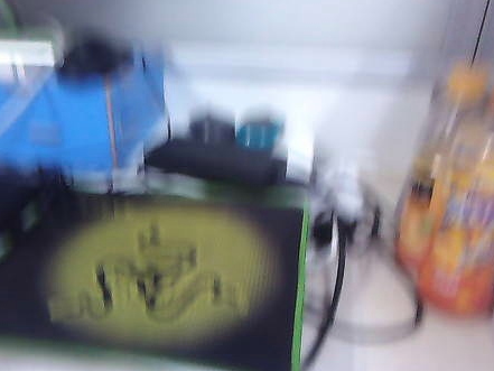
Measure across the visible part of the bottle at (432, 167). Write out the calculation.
True size ≈ 20.6 cm
Edge pixels: (398, 260), (471, 66)
Apparent size = √((471 - 398)² + (260 - 66)²) = 207 px
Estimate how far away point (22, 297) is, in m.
0.43
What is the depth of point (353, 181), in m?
0.66
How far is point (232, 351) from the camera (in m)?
0.37
